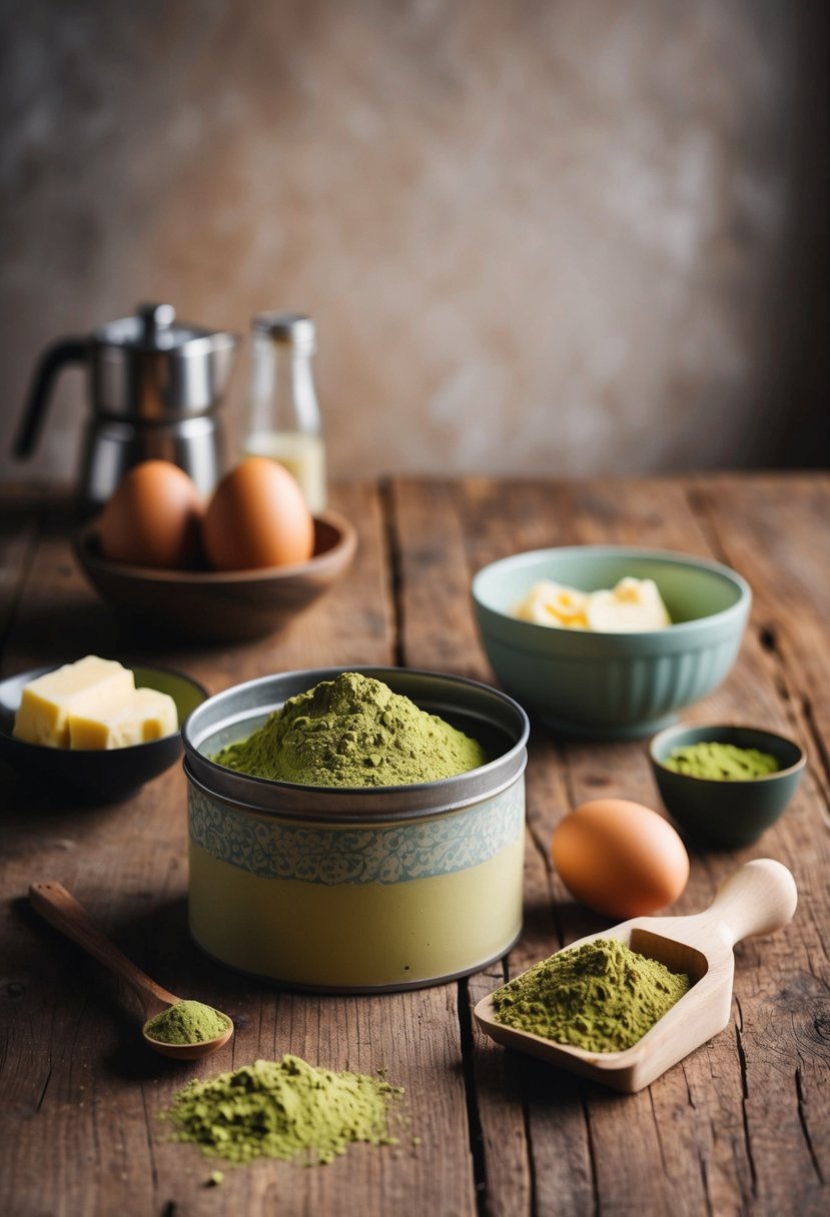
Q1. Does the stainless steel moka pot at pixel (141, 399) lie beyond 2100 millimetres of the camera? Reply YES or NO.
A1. NO.

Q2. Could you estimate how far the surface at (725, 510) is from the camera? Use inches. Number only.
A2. 57.2

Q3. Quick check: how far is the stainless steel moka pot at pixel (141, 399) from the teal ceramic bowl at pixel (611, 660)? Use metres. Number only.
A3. 0.419

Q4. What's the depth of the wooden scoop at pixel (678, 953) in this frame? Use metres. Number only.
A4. 0.858

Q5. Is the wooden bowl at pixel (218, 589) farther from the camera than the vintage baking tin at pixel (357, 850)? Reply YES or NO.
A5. YES.

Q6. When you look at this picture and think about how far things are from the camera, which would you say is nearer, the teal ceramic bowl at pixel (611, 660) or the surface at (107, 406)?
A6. teal ceramic bowl at pixel (611, 660)

